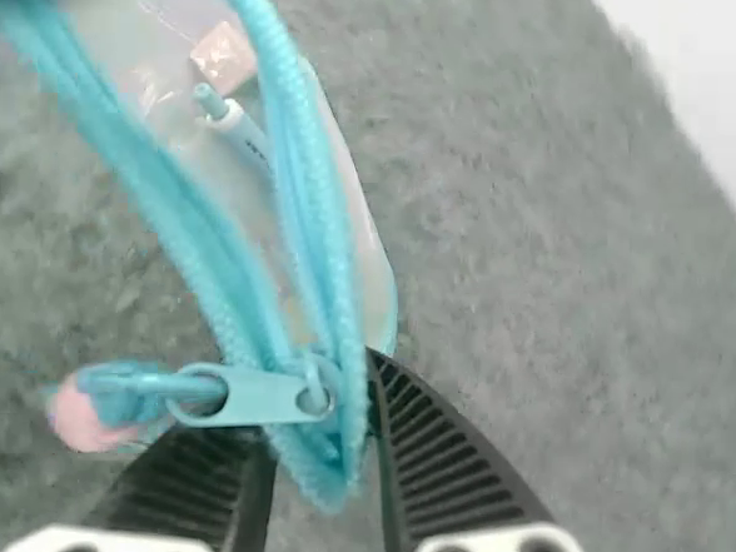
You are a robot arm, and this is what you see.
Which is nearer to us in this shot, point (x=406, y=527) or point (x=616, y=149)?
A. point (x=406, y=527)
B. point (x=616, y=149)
A
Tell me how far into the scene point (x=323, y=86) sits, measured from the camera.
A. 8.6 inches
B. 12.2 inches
B
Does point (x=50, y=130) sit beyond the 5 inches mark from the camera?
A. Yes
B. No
A
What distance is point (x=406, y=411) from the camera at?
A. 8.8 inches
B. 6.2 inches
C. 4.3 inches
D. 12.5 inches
C
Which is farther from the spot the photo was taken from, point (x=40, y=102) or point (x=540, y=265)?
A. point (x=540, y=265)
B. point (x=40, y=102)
A
